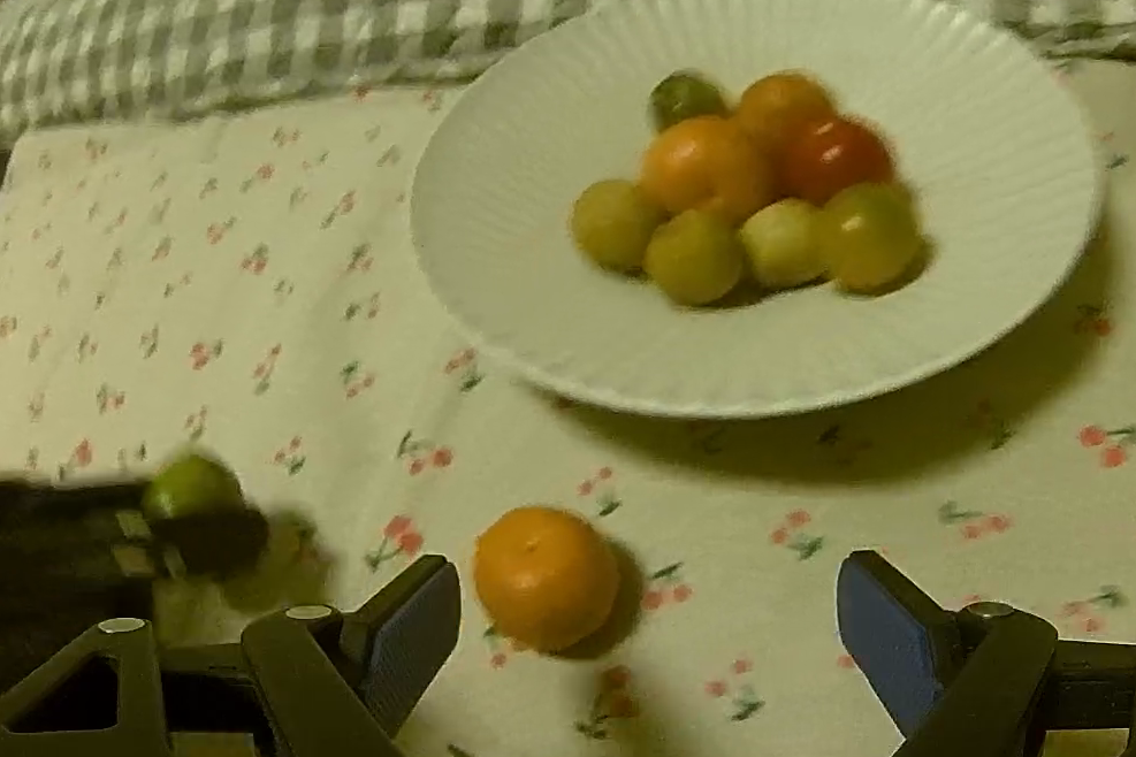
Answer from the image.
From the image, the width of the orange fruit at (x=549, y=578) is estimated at 0.032 m.
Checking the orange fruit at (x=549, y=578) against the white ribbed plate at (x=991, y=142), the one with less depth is the orange fruit.
